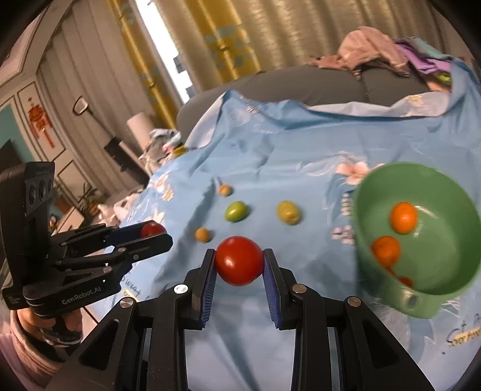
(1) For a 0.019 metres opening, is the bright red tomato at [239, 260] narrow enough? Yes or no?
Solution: no
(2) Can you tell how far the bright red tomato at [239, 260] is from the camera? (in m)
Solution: From where the picture was taken, the bright red tomato at [239, 260] is about 0.103 metres away.
